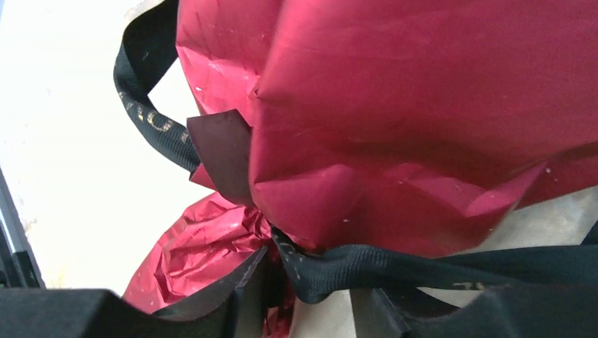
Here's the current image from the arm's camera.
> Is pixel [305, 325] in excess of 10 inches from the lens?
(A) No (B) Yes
A
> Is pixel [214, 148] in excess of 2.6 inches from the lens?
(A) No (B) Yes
B
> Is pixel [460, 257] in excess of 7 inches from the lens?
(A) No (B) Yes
A
